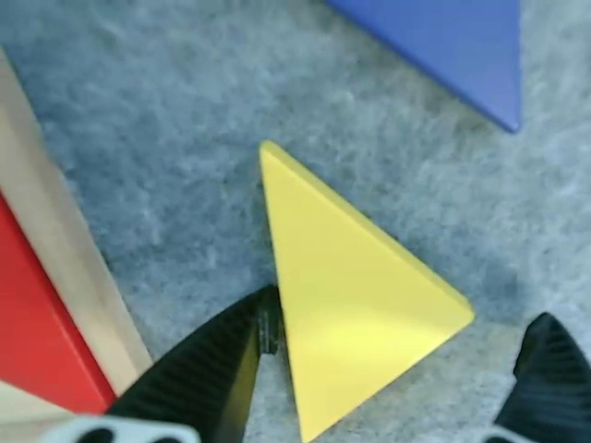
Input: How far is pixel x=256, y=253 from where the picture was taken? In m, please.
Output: 0.110m
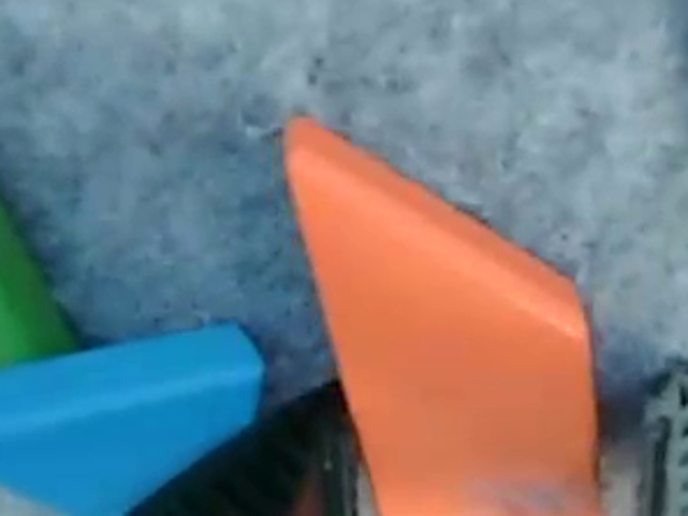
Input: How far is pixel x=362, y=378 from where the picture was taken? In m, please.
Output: 0.110m
